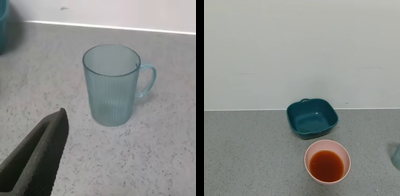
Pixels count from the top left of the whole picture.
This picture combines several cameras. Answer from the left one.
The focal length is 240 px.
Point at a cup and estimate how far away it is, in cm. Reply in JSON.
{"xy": [113, 84], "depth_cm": 33.1}
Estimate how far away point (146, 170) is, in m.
0.355
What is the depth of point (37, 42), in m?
0.565
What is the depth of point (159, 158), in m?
0.371
